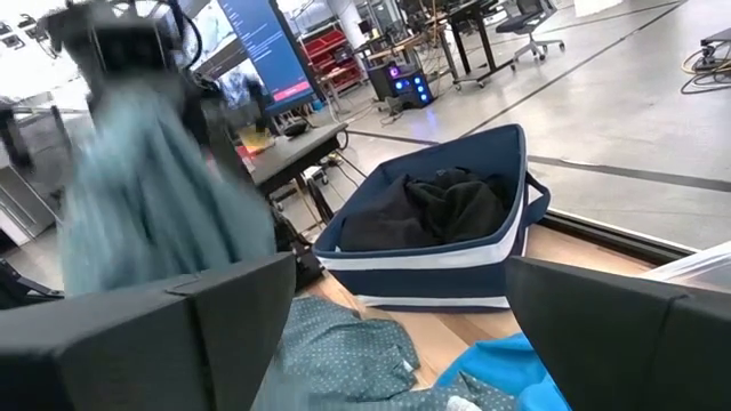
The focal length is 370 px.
The spot at 455,56 is further than the spot at 603,46 by how much? Round it.
4 ft
What is the Euclidean distance between the spot at 581,325 and the spot at 572,59? Round it.
16 ft
How far from the camera would you say the spot at 674,63 is? Round it.
10 ft
Who's farther from the camera here, the spot at 572,59 or the spot at 227,369?
the spot at 572,59
